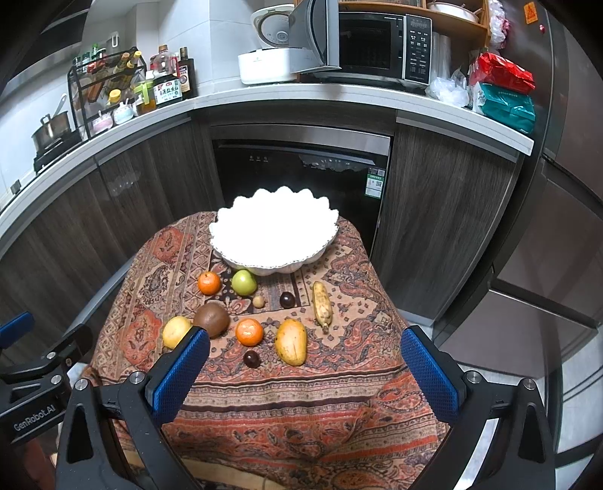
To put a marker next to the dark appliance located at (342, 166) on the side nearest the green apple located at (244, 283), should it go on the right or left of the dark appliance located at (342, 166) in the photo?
left
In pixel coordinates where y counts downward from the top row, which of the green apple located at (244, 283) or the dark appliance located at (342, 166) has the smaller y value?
the dark appliance
